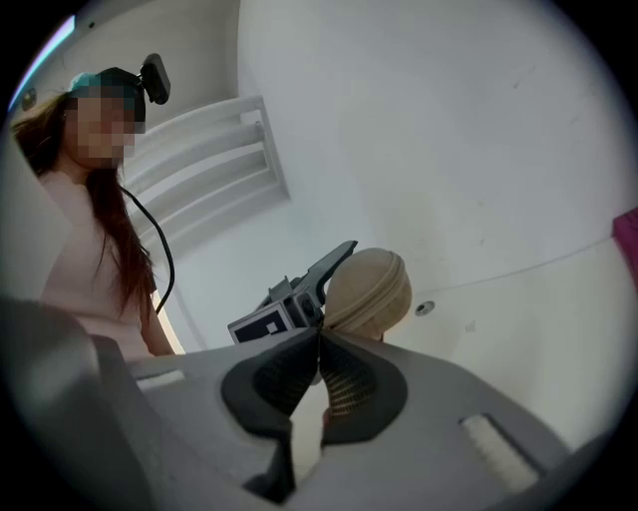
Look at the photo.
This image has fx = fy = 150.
Measured from the camera, pixel (195, 343) is 71.9 centimeters away.
Of the two, pixel (277, 193) and pixel (407, 169), the one nearest the camera is pixel (407, 169).
Pixel (223, 227) sits 93.1 centimeters from the camera.
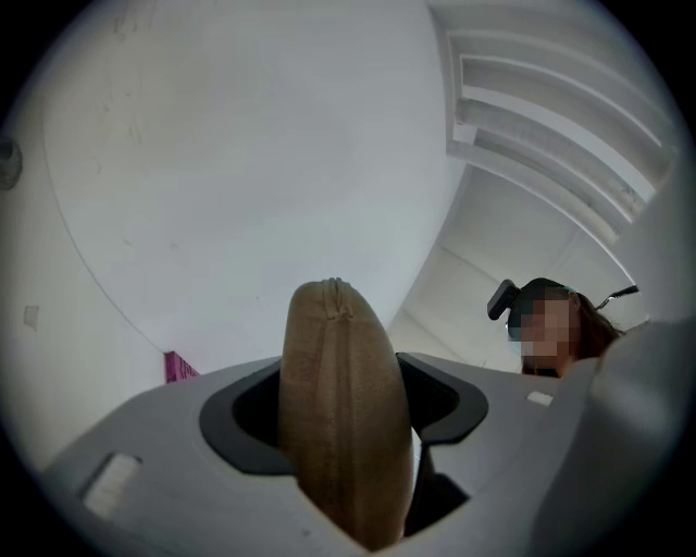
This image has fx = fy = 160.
Measured from the camera, pixel (439, 166) is 72.4 centimeters away.
Of the two, pixel (470, 214) and pixel (283, 206), the one nearest the camera is pixel (283, 206).
Pixel (348, 155) sits 37.8 centimeters from the camera.
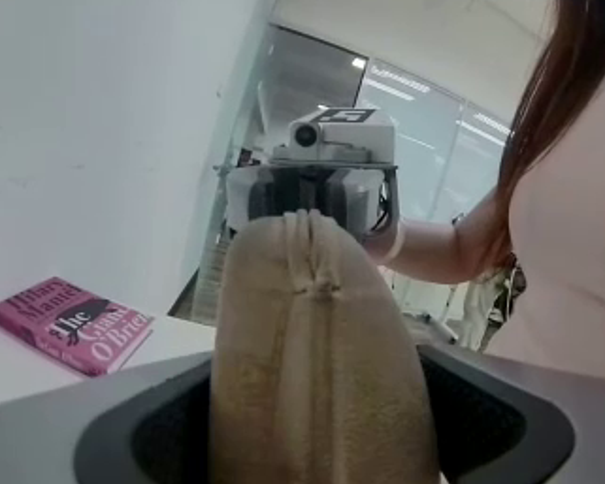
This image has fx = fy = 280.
Measured from the camera, pixel (98, 330) is 42.6 centimeters away.
Of the two, pixel (230, 63) and pixel (490, 8), the one nearest the camera is pixel (230, 63).
Pixel (183, 392) sits 6.4 centimeters from the camera.
